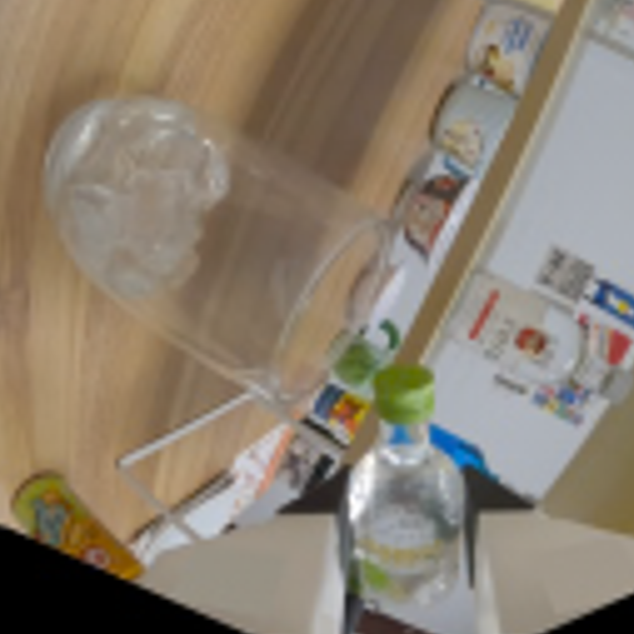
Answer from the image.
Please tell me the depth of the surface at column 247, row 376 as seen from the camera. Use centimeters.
11.0 cm
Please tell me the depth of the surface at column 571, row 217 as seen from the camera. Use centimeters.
165.1 cm
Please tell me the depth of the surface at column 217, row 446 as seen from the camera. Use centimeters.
47.8 cm
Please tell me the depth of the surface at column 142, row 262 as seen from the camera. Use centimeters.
11.3 cm
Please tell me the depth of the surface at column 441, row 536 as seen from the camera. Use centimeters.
10.7 cm
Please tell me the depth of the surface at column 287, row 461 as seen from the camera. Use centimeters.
77.9 cm
